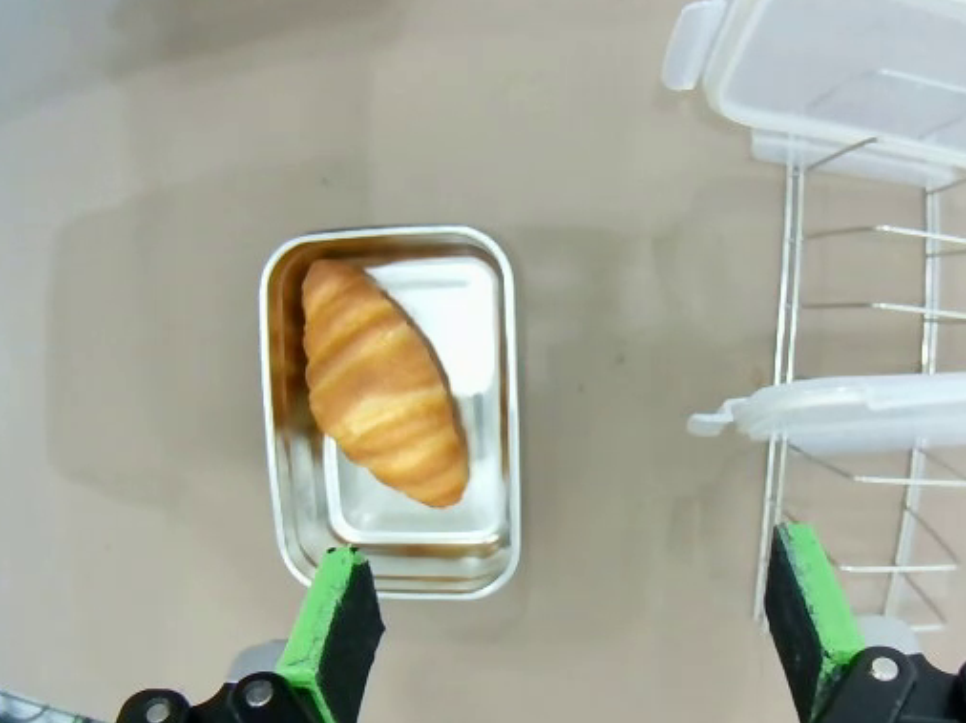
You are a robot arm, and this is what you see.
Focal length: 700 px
- Would pushing the golden croissant to the right, as seen from the camera, move it toward the lid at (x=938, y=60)?
(A) yes (B) no
- A
- Which side of the golden croissant, right or left in the camera view, faces away from the lid?
(A) left (B) right
- A
